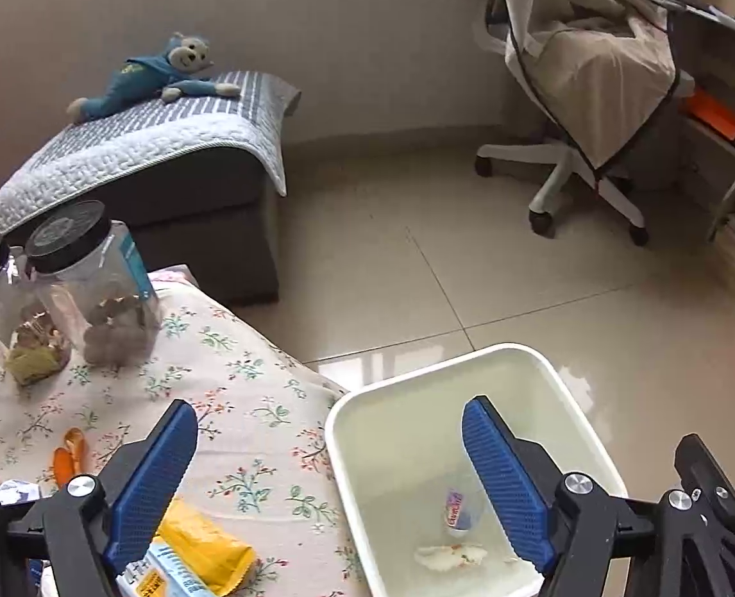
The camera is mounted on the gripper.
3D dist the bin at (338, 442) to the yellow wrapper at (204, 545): 14.0 cm
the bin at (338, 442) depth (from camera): 31.6 cm
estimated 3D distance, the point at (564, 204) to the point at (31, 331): 121.8 cm
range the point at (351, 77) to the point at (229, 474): 111.0 cm
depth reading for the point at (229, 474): 28.3 cm
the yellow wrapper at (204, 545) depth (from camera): 22.5 cm
